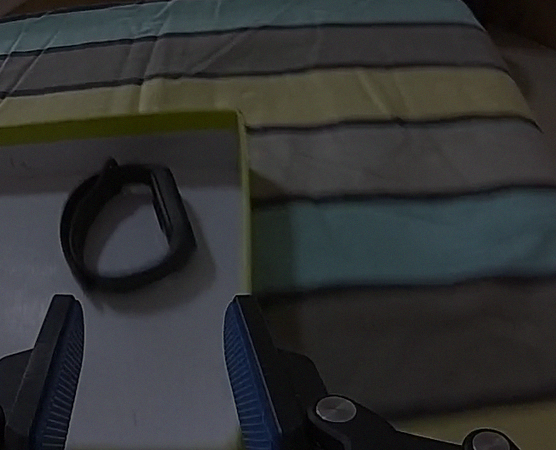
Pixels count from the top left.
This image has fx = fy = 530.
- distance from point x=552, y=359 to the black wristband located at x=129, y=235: 18.6 centimetres.
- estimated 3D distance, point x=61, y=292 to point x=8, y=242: 4.3 centimetres.
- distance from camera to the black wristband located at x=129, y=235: 22.4 centimetres.
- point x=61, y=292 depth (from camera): 20.4 centimetres.
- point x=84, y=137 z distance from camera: 23.5 centimetres.
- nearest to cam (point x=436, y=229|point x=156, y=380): Point x=156, y=380.
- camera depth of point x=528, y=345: 18.5 centimetres.
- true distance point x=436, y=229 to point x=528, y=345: 6.6 centimetres.
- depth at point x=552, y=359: 18.0 centimetres.
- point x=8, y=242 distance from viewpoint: 22.1 centimetres.
